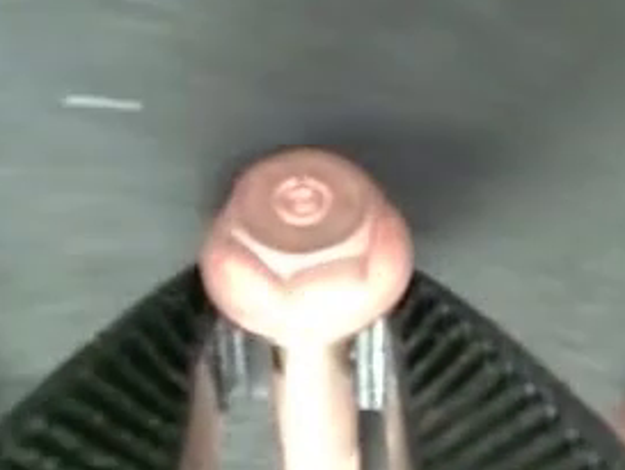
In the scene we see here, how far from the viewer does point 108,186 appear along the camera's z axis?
13.5 centimetres

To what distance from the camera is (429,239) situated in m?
0.149

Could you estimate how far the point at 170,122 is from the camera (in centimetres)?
12.9

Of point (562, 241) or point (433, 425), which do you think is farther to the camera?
point (562, 241)

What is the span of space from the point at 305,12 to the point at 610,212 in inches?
2.30

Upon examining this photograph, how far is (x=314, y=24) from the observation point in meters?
0.122

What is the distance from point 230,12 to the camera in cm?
12.0

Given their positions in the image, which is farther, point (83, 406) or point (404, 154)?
point (404, 154)

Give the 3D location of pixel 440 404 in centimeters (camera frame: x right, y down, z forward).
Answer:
(1.2, 1.6, 10.2)

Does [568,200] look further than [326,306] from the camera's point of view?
Yes

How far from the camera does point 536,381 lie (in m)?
0.101

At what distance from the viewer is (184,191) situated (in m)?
0.136

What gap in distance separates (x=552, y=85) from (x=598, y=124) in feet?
0.035

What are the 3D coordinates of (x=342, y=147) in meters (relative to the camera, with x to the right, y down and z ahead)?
(0.004, -0.011, 0.135)

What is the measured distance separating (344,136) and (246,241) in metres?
0.026

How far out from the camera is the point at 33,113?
0.126 m

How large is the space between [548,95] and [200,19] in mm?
47
